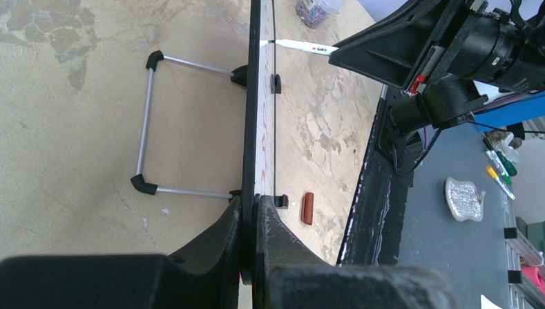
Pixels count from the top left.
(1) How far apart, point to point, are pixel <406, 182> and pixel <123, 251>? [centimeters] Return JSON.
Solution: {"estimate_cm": 48.1}
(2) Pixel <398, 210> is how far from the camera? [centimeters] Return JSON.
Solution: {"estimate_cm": 51.0}
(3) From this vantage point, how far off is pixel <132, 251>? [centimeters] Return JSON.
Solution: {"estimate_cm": 26.1}
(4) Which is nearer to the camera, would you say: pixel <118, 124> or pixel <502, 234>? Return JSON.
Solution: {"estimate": "pixel <118, 124>"}
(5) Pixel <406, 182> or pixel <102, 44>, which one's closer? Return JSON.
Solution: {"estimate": "pixel <102, 44>"}
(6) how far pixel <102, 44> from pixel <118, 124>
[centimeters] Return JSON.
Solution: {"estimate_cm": 8.8}
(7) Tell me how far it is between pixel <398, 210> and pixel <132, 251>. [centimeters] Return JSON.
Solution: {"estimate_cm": 42.2}
